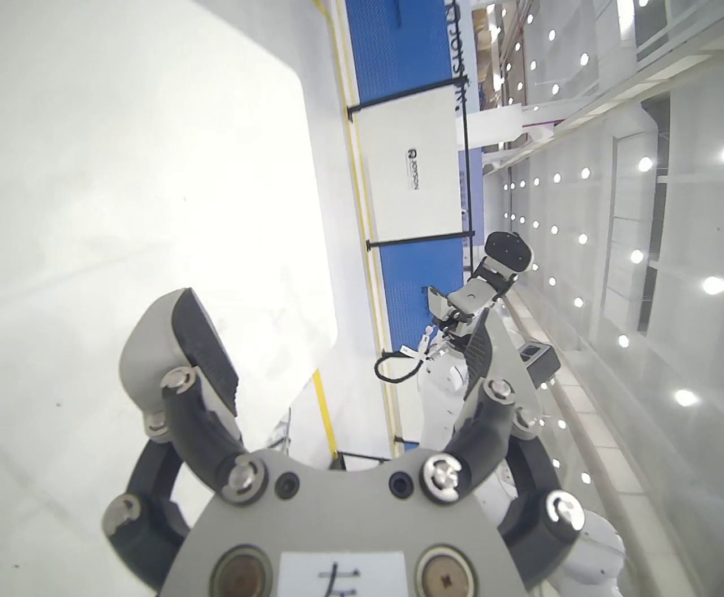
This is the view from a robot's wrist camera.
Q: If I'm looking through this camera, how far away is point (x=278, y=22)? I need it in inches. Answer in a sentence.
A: Seen from the camera, point (x=278, y=22) lies at a depth of 65.0 inches.
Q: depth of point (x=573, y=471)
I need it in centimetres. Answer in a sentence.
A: From where the picture was taken, point (x=573, y=471) is about 473.6 centimetres away.
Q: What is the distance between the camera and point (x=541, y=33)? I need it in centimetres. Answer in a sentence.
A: Point (x=541, y=33) appears at a camera distance of 518.5 centimetres.
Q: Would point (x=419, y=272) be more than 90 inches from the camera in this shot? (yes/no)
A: Yes.
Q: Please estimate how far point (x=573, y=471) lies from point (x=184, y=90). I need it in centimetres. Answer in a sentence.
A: The vector from point (x=573, y=471) to point (x=184, y=90) has a length of 710.3 centimetres.
